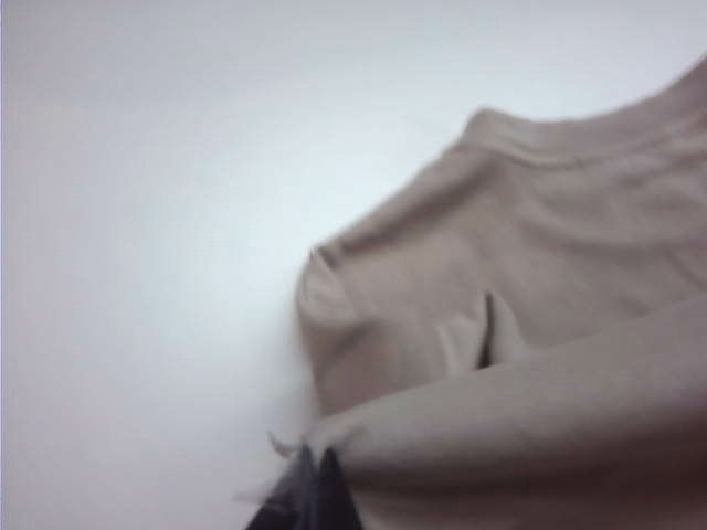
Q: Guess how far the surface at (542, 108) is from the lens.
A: 273 mm.
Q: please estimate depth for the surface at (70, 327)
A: 210 mm.
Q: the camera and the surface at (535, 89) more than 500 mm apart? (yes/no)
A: No.
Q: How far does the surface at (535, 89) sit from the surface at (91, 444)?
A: 272 mm.
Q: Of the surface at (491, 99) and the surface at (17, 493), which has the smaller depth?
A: The surface at (17, 493).
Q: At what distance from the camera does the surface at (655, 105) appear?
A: 278 mm.
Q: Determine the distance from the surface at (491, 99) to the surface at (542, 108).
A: 29 mm.
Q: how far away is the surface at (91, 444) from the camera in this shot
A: 196 mm.
